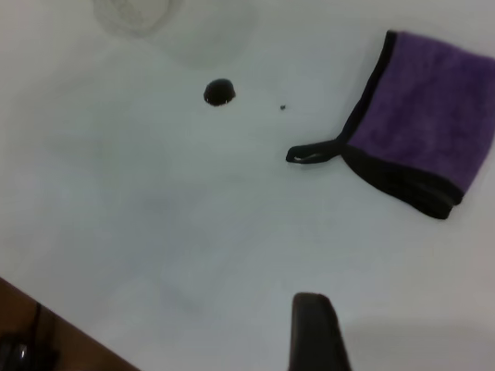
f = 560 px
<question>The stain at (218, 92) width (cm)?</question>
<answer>2.8 centimetres</answer>
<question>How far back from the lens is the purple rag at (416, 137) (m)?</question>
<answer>0.436 metres</answer>
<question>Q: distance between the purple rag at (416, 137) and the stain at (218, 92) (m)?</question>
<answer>0.170 metres</answer>
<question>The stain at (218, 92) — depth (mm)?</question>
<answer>499 millimetres</answer>
